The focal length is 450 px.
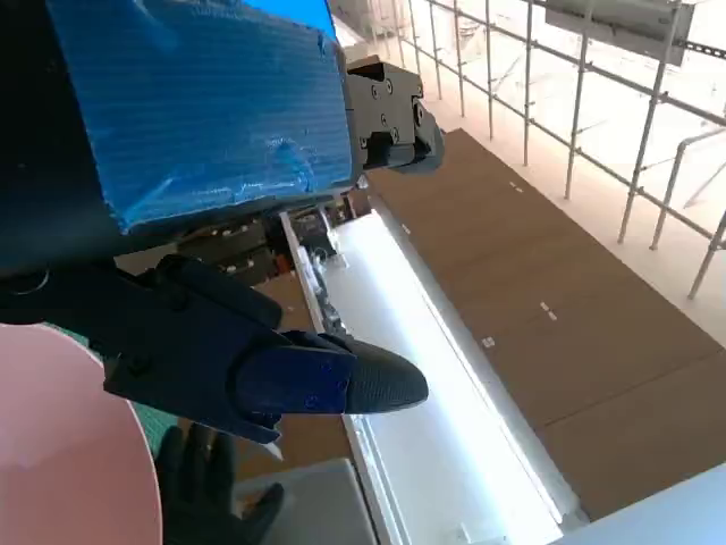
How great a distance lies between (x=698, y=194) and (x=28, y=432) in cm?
314.7

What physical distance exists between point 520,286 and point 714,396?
36.52 inches

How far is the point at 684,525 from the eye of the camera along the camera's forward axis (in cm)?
88.3

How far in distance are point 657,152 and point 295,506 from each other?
2841 millimetres

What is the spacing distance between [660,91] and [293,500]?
295.6 centimetres

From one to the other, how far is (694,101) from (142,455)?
3166 millimetres

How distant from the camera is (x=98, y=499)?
12.43 inches

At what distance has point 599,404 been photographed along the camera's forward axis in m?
1.81

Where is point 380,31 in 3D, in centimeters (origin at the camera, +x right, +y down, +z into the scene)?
(21.6, -277.1, 502.0)

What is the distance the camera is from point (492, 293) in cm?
236.6

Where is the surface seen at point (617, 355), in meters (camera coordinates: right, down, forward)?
(1.126, 0.354, 1.942)

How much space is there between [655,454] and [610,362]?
1.337 ft

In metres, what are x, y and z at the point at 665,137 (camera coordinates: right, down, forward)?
(1.842, -0.833, 2.671)

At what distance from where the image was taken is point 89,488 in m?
0.32

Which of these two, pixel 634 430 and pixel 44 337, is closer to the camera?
pixel 44 337

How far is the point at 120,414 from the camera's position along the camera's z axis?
1.059 ft

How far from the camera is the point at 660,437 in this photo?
1666 millimetres

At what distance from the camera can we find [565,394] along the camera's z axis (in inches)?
74.02

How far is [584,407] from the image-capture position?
1.83m
